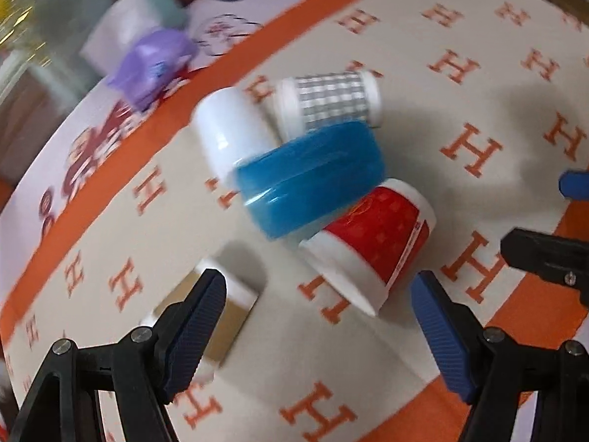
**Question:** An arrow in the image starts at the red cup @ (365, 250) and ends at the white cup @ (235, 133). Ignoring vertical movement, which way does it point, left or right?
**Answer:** left

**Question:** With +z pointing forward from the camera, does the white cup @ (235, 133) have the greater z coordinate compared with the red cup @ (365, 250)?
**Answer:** yes

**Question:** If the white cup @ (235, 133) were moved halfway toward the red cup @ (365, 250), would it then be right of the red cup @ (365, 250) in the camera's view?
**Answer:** no

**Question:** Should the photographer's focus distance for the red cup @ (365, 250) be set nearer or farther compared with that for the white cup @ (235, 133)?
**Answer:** nearer

